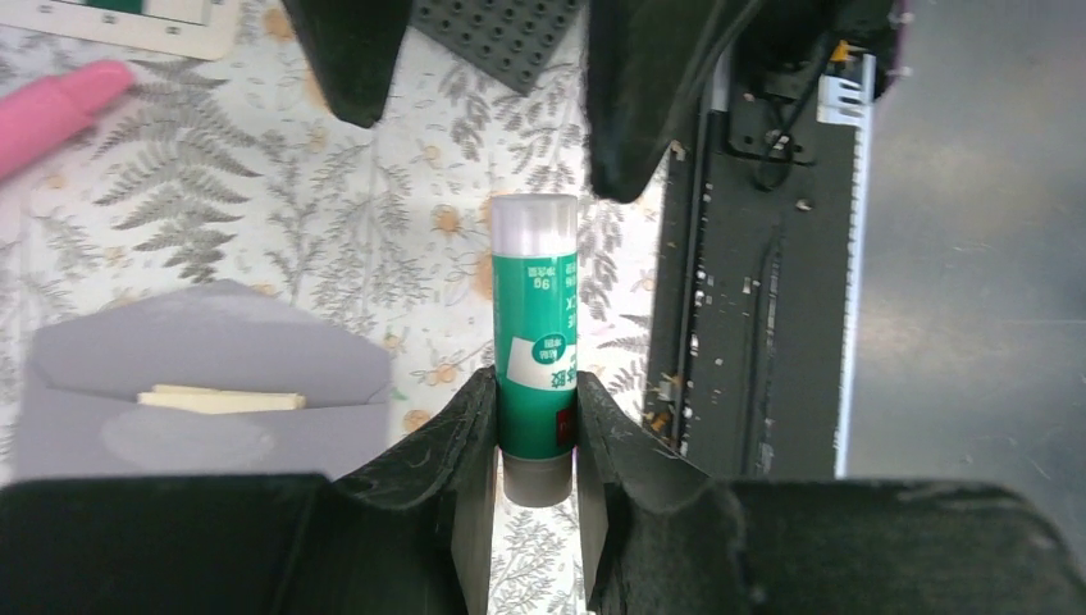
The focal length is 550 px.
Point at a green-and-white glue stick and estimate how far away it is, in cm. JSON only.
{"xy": [533, 218], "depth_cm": 11.4}
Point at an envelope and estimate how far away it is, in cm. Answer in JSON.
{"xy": [209, 336], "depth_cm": 35.3}
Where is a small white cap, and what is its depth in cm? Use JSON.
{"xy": [537, 477], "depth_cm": 13.0}
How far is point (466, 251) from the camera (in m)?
0.380
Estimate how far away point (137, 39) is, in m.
0.356
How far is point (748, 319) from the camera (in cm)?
40.6
